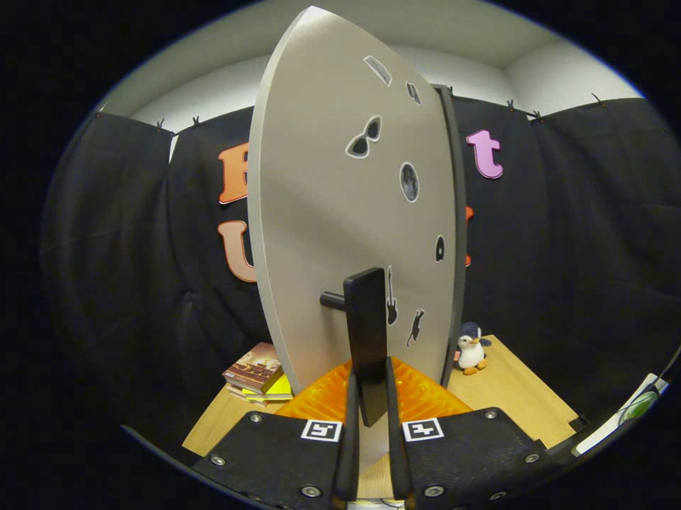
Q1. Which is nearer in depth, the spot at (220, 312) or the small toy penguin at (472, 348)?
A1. The small toy penguin at (472, 348) is nearer.

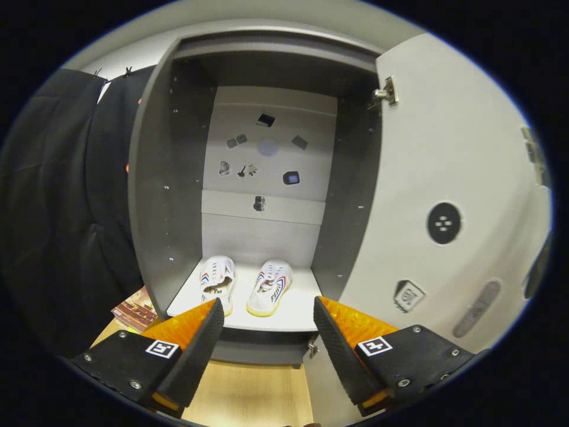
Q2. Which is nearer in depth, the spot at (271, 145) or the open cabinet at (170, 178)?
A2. The open cabinet at (170, 178) is nearer.

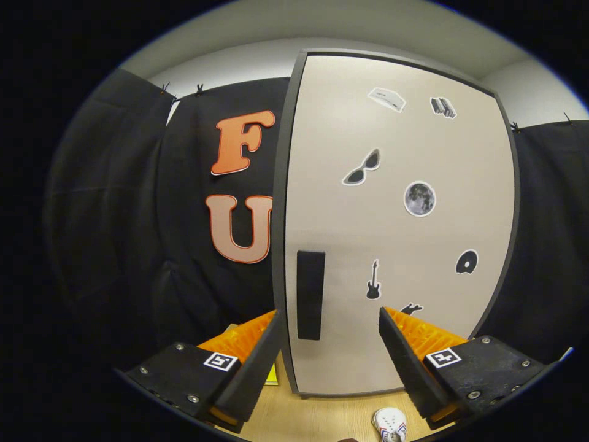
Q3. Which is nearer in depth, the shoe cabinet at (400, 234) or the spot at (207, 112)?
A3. The shoe cabinet at (400, 234) is nearer.

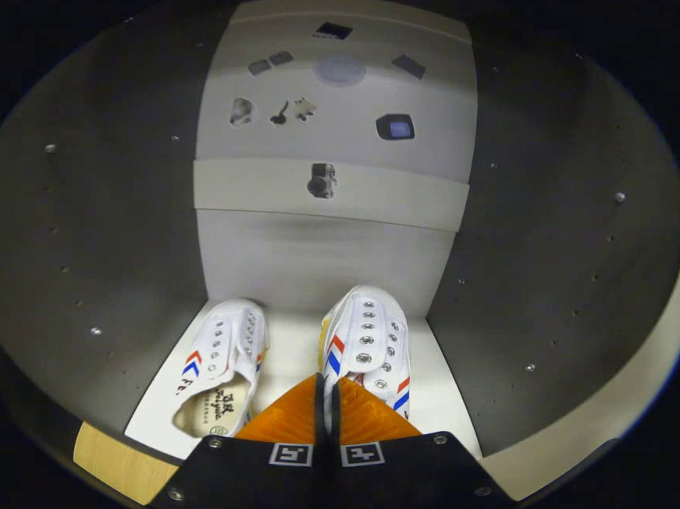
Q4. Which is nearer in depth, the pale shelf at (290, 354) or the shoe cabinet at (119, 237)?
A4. The shoe cabinet is nearer.

